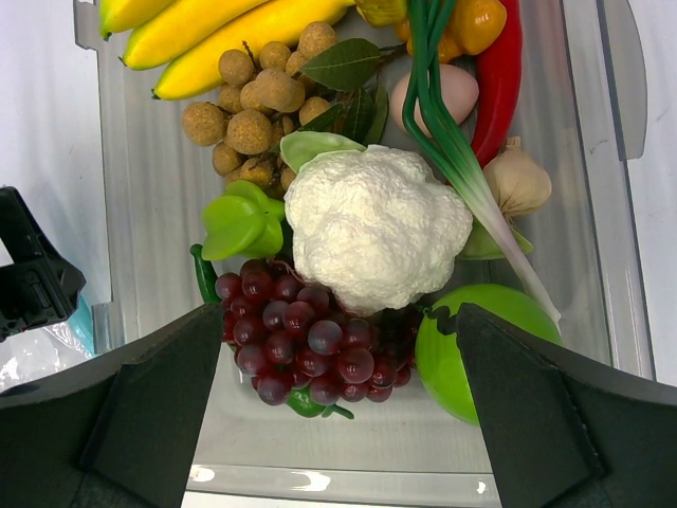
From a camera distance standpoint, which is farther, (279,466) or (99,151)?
(99,151)

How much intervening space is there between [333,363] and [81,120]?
362 mm

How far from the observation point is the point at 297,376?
25.9 cm

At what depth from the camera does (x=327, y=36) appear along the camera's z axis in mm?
252

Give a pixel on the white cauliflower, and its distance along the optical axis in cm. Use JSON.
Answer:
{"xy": [376, 228], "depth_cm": 23.1}

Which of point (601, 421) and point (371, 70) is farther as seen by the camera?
point (371, 70)

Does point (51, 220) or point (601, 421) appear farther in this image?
point (51, 220)

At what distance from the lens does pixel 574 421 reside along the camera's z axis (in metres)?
0.07

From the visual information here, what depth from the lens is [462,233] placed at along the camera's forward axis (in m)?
0.24

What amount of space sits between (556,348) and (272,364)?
0.18m

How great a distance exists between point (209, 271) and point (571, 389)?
294 millimetres

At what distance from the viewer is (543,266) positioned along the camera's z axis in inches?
11.13

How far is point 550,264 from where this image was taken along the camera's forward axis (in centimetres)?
28.2

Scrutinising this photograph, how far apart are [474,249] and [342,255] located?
0.10 metres

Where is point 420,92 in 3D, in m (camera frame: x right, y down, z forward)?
(0.041, -0.089, 0.220)

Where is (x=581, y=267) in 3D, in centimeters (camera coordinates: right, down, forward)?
(16.0, 0.6, 27.6)

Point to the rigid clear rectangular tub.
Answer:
(148, 233)

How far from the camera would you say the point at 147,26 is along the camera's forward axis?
27.6cm

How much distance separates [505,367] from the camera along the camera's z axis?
106mm
